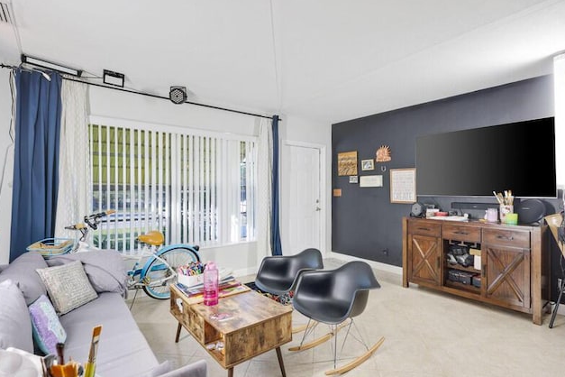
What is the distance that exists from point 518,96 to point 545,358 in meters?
2.56

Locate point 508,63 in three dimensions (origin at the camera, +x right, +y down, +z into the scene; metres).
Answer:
(2.11, -1.17, 2.70)

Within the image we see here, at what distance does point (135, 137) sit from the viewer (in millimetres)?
3403

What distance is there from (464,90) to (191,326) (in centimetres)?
380

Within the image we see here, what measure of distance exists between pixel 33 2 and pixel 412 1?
248 cm

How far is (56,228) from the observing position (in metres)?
2.82

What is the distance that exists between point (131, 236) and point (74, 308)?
4.54 ft

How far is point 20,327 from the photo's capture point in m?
1.36

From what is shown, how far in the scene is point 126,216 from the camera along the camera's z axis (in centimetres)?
335

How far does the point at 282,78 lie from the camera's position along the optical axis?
10.5ft

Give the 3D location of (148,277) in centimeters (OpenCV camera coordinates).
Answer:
(-148, 98, 320)

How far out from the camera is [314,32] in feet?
7.37

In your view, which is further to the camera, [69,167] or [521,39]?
[69,167]

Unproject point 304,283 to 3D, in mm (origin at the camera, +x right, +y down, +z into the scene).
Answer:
(178, 775, 2364)

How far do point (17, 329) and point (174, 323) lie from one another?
1.55 metres

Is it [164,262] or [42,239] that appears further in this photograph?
[164,262]

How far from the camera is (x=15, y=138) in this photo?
261 cm

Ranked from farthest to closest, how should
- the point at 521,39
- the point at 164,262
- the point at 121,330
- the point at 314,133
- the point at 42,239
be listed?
the point at 314,133
the point at 164,262
the point at 42,239
the point at 521,39
the point at 121,330

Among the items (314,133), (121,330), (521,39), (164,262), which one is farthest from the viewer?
(314,133)

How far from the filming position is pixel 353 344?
7.70 feet

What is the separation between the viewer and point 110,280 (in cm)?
241

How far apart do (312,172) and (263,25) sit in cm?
324

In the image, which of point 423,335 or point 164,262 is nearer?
point 423,335
